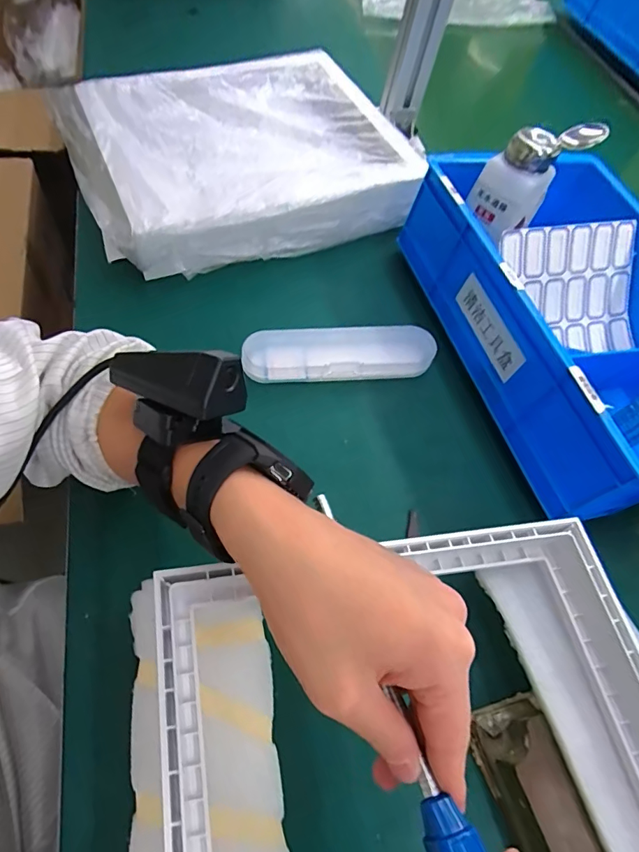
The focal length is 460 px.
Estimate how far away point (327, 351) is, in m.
0.402
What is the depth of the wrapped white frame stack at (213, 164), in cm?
53.0
